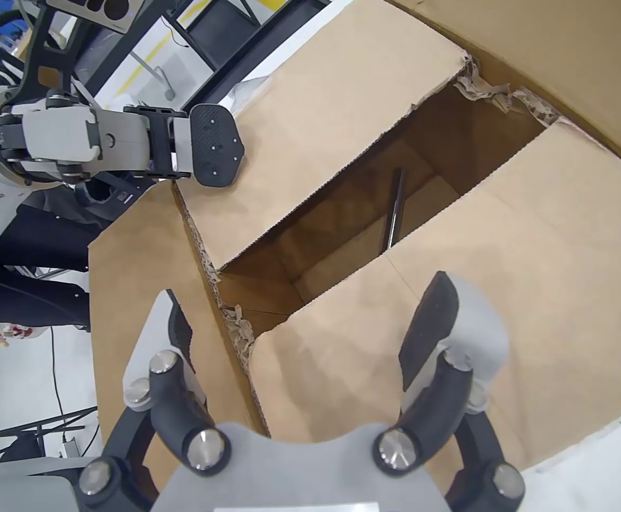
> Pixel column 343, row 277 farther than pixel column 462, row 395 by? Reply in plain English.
The additional distance from the camera to pixel column 343, row 277, beyond pixel column 462, row 395, is 245mm.
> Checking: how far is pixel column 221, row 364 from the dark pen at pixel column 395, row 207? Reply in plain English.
Pixel column 221, row 364 and the dark pen at pixel column 395, row 207 are 237mm apart.
